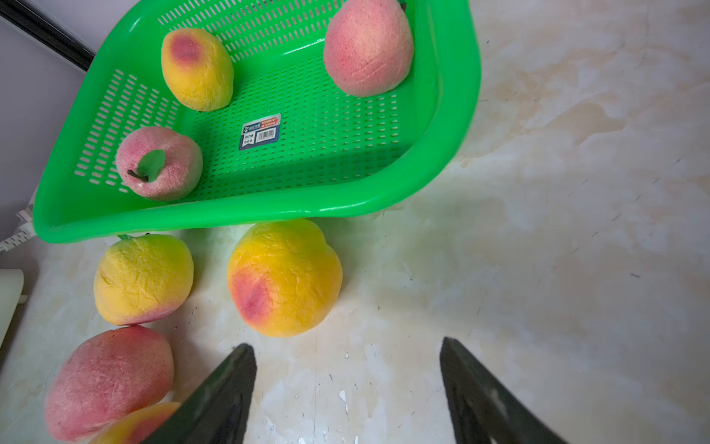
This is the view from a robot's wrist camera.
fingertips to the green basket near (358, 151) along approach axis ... 0.17 metres
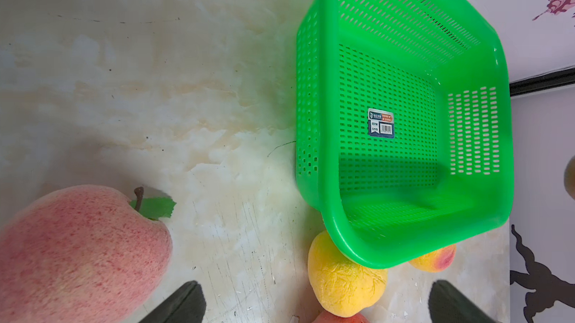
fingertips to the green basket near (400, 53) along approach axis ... 0.31 metres
